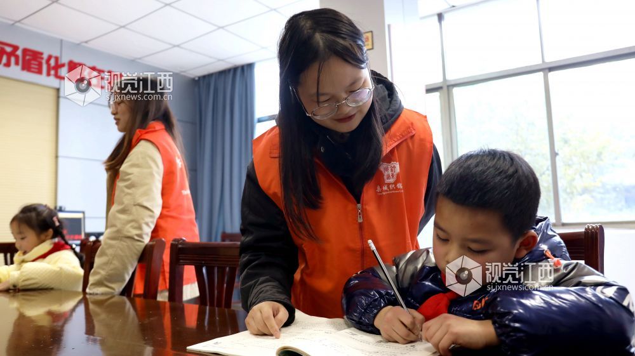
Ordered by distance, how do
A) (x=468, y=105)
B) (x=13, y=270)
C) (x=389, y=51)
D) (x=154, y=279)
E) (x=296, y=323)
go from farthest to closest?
(x=468, y=105), (x=389, y=51), (x=13, y=270), (x=154, y=279), (x=296, y=323)

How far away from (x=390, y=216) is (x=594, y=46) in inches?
134

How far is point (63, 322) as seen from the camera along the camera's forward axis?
1.04 m

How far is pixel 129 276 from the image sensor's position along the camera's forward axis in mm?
1640

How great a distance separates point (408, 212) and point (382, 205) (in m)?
0.09

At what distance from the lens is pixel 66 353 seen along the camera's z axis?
0.75 metres

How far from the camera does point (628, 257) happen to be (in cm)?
321

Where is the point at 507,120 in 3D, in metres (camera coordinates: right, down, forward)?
(1.59, -0.48, 4.07)

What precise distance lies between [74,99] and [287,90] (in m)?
4.16

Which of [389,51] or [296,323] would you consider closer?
[296,323]

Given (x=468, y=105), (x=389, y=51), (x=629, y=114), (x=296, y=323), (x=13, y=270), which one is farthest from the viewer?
(x=468, y=105)

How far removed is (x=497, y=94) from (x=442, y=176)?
3.60m

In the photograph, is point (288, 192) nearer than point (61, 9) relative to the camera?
Yes

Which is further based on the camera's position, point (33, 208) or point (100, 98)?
point (100, 98)

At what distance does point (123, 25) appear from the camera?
4.16 metres

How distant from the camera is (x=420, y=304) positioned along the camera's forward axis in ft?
2.82

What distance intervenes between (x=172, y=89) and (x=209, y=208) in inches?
55.4

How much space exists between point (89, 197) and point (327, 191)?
416 cm

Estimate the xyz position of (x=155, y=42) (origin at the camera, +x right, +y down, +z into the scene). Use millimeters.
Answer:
(-1523, -1276, 4543)

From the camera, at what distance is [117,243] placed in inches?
64.1

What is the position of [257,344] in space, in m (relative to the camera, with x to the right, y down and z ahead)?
(-0.09, 0.25, 0.74)

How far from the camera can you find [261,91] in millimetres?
5383

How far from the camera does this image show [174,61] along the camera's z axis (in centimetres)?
515
